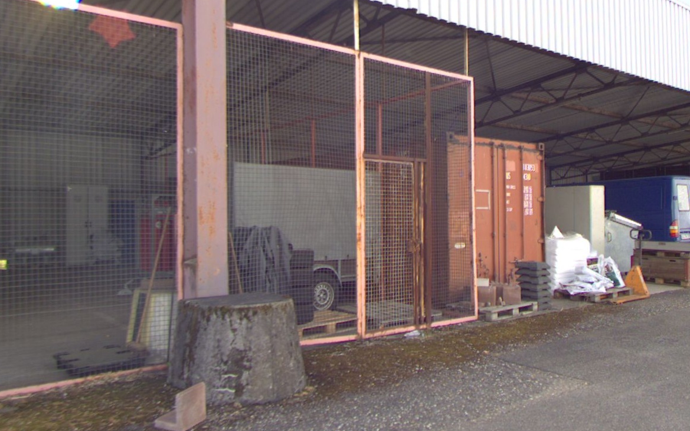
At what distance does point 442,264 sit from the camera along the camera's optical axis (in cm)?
856

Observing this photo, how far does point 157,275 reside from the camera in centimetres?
572

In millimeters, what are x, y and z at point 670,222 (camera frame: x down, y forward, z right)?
(152, 13675, 7780)

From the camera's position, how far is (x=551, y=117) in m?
21.5

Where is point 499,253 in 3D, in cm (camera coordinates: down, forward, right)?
(59, 935, 250)

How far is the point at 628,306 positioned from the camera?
8.71m

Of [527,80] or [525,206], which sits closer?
[525,206]

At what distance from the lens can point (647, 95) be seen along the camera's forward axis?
1930 cm

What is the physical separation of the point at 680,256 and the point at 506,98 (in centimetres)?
852

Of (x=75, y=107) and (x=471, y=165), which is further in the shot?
(x=75, y=107)

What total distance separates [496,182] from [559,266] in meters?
2.00

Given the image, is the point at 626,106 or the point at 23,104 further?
the point at 626,106

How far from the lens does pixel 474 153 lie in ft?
26.0

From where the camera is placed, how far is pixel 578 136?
84.1 ft

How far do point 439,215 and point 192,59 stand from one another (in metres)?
4.35

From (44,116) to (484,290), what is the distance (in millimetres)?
14482

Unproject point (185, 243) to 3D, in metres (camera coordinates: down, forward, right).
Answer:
(0.26, 5.77, -1.54)

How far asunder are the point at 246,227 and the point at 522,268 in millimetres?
4460

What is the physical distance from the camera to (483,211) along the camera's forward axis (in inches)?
360

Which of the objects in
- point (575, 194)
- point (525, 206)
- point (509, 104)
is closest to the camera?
point (525, 206)

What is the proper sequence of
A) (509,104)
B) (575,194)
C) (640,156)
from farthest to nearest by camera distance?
(640,156) > (509,104) > (575,194)

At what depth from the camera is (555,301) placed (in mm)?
9109

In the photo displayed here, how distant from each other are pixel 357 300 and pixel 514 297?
259 centimetres
